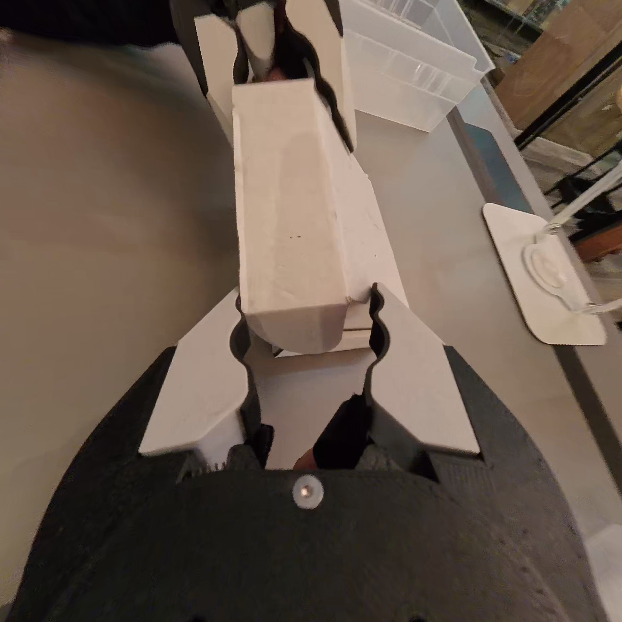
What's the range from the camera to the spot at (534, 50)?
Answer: 243 centimeters
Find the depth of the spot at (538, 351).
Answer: 32 centimeters
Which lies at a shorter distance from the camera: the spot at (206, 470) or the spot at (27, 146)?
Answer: The spot at (206, 470)
